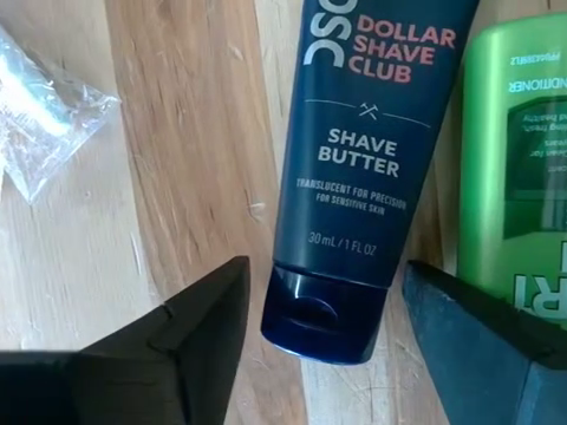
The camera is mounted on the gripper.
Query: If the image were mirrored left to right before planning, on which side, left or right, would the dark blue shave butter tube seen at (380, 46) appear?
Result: left
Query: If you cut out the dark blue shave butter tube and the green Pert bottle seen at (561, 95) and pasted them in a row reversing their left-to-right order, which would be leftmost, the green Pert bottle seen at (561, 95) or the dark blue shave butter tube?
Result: the green Pert bottle
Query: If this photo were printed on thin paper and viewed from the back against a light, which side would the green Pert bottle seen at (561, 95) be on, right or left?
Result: left
